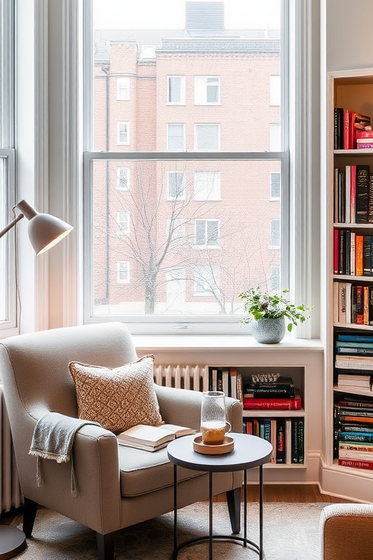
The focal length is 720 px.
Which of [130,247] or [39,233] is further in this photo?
[130,247]

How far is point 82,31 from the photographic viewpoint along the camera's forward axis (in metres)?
4.01

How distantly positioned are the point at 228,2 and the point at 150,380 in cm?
219

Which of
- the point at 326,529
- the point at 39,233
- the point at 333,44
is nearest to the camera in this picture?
the point at 326,529

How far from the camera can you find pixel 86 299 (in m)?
4.14

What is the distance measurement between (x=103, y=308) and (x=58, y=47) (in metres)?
1.48

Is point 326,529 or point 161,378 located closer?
point 326,529

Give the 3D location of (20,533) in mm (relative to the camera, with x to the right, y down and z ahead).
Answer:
(-738, 1123, 3300)

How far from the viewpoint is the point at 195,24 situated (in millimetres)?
4046

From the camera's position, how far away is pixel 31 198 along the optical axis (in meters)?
3.91

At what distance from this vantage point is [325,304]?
12.3 ft

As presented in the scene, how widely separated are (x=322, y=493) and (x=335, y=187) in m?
1.59

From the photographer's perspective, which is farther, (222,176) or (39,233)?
(222,176)

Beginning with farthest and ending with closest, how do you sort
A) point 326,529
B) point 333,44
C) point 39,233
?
point 333,44 > point 39,233 > point 326,529

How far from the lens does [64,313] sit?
4.02m

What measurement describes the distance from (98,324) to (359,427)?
1429mm

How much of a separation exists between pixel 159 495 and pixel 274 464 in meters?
1.06

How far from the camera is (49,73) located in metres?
3.92

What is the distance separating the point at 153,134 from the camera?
408 centimetres

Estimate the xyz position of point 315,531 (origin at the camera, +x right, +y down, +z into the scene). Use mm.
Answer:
(587, 1139, 3347)

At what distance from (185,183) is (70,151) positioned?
26.2 inches

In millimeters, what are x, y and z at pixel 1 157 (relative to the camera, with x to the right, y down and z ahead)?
(-1004, -662, 3883)

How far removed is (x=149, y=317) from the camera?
13.5ft
